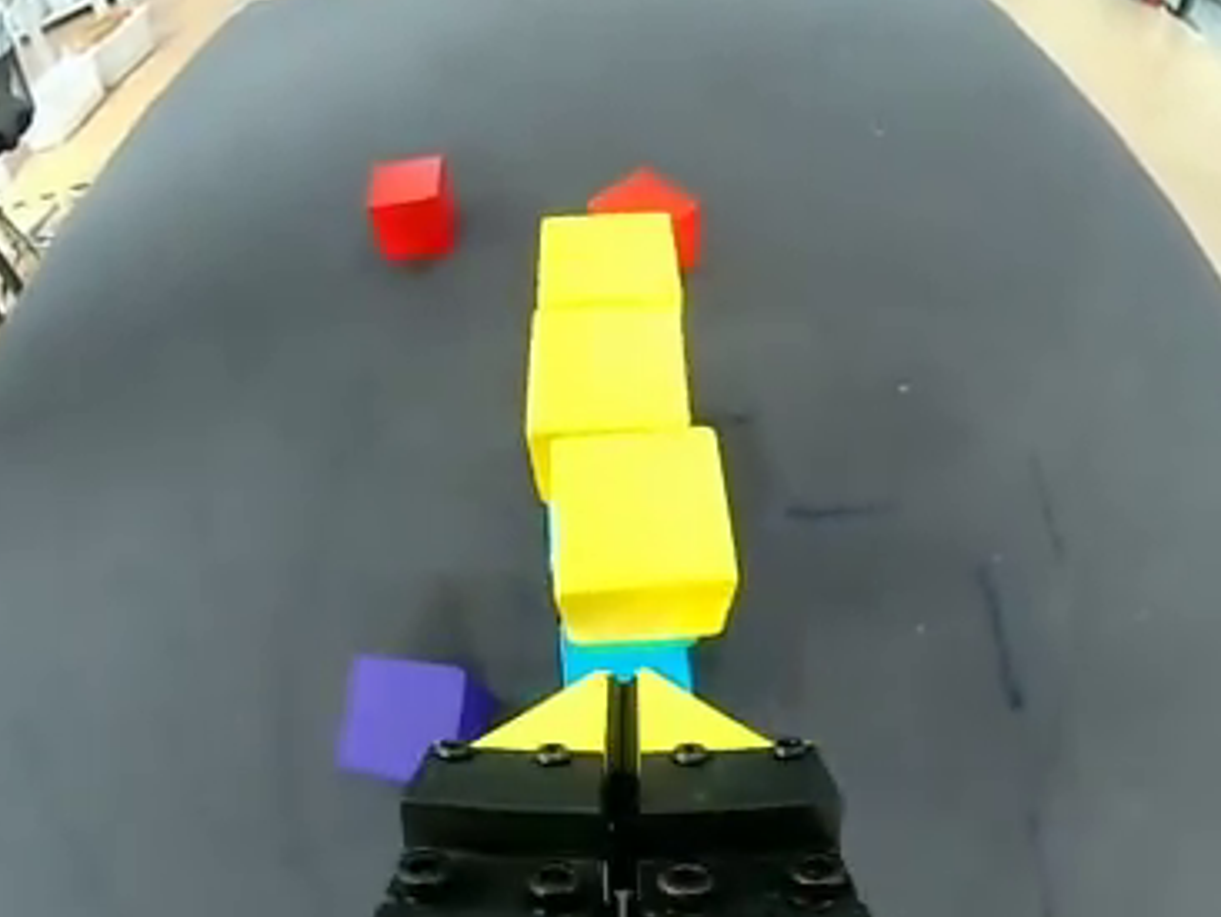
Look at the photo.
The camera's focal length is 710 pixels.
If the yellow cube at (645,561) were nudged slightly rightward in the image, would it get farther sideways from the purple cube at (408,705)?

Yes.

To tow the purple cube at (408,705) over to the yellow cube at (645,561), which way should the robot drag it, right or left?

Right.

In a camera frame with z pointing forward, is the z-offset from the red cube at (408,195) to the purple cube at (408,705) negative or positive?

Negative.

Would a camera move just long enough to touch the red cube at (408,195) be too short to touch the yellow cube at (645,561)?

No.

